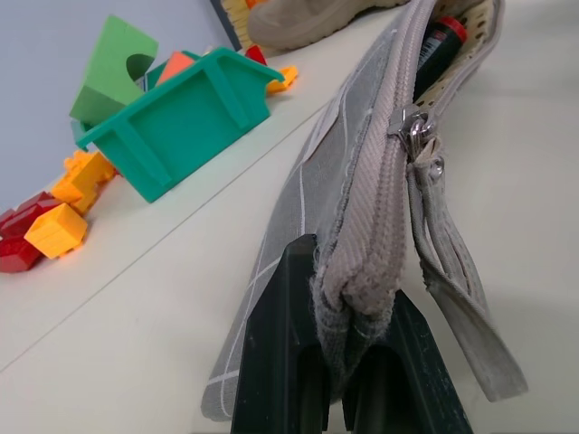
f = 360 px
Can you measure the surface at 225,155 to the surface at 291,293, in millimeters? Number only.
282
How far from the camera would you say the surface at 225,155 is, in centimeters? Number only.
33.2
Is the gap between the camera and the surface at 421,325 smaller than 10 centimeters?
Yep
